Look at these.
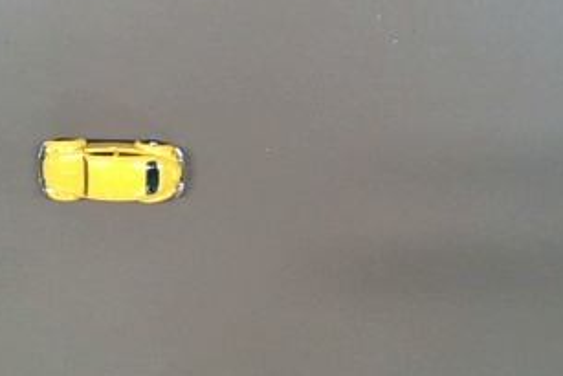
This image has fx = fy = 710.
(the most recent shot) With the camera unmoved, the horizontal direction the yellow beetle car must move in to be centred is right.
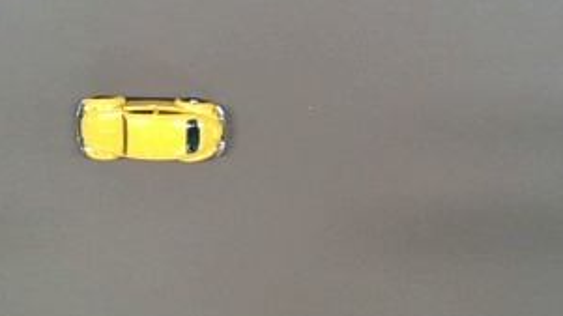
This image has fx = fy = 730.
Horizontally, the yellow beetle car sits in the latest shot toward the left.
